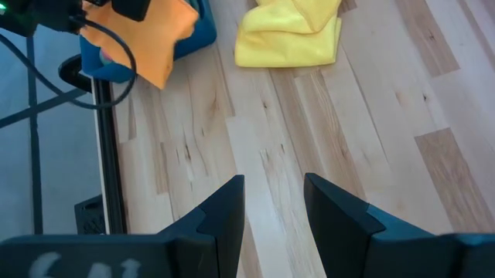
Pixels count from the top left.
Operator: For a robot that picked up the yellow towel @ (289, 28), which way would it carry it to reach the orange towel @ (150, 35), left or right in the frame?
Robot: left
Operator: Does a 60 cm forward stroke of the gripper carry the fingertips past the orange towel @ (150, 35)?
Robot: yes
